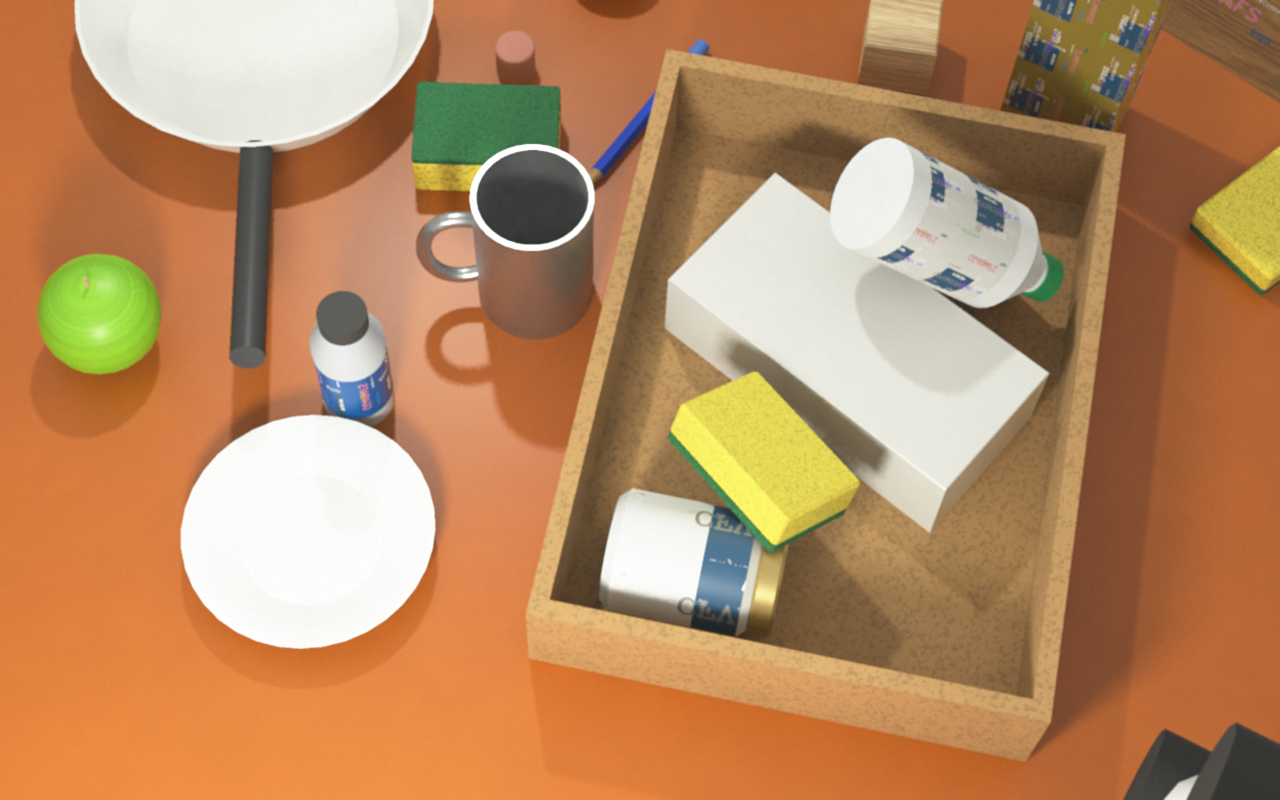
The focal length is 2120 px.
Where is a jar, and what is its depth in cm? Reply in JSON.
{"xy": [689, 566], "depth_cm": 122.1}
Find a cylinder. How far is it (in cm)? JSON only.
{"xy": [515, 57], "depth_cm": 143.3}
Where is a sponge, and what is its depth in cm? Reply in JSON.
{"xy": [763, 460], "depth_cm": 122.7}
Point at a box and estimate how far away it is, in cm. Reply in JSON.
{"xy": [854, 351], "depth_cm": 129.3}
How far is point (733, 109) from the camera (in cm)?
140.6
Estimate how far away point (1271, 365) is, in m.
1.373
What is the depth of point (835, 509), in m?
1.240
